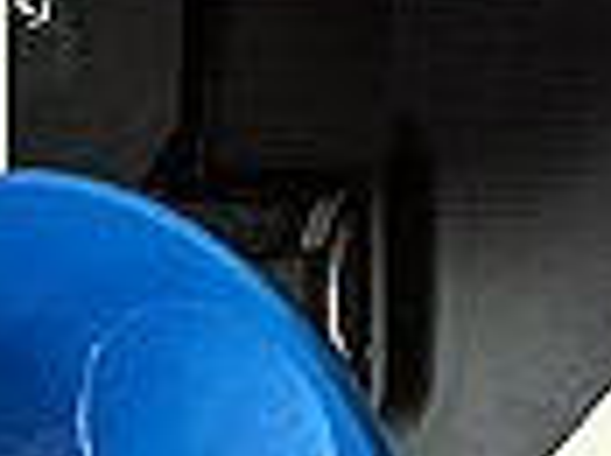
Which is the closer of the two, the point at (242, 347) or the point at (600, 340)? the point at (242, 347)
Which is the closer of the two, the point at (172, 256) or the bright blue bowl @ (87, 396)? the point at (172, 256)
Which is the closer of the two, the point at (544, 115) or the point at (80, 242)? the point at (80, 242)
What's the camera's distance to the point at (143, 333), in centimetres? A rough figure will do. roughly 18 centimeters
Estimate the distance that separates the point at (80, 242) and the bright blue bowl @ (87, 396). (in centimetres) A rough figure will do. roughly 6 centimeters
